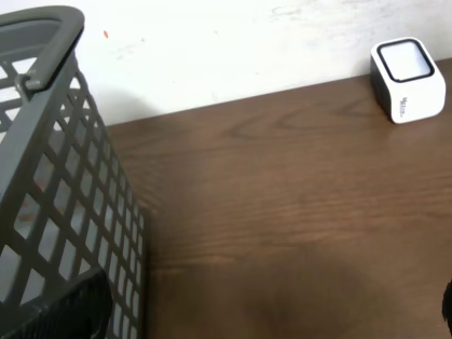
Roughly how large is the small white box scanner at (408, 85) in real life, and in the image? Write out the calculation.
Real span ≈ 13.8 cm
Opposite edges: (397, 38), (417, 119)
Span in the image = sqrt((417 - 397)^2 + (119 - 38)^2) = 83 px
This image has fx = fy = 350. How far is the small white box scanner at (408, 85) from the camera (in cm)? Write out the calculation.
Depth = focal length * real span / span in the image = 350 * 13.8 / 83 = 58.2 cm
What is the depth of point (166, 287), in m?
0.41
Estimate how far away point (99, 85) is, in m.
0.63
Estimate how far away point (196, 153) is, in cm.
57.8
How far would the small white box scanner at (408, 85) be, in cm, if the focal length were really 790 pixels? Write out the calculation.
Depth = focal length * real span / span in the image = 790 * 13.8 / 83 = 131.3 cm
